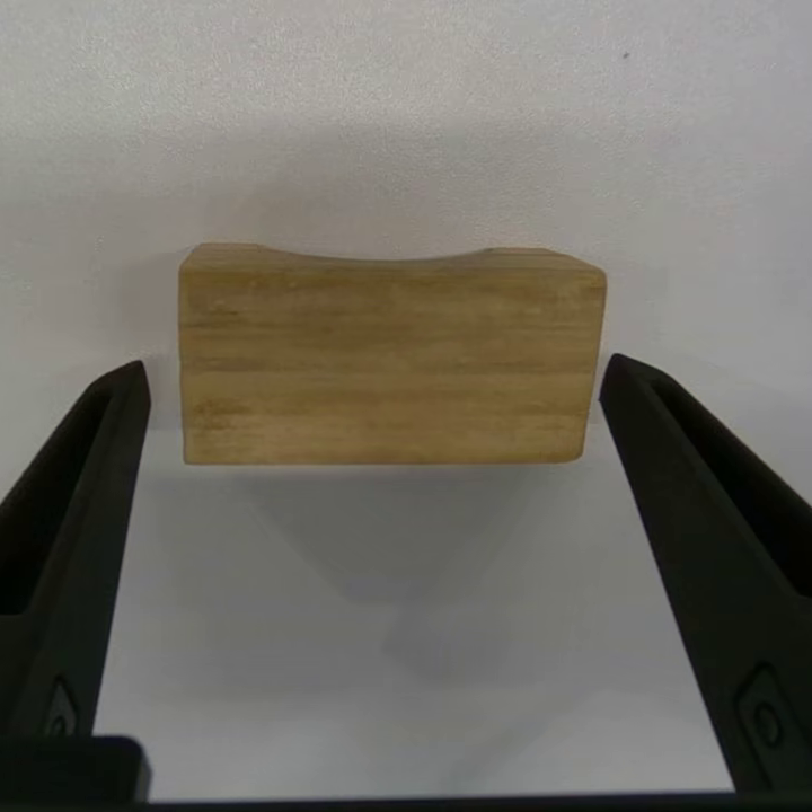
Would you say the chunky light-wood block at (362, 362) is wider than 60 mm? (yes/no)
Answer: No
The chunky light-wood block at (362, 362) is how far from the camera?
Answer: 101 mm
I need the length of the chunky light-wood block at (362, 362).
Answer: 58 mm
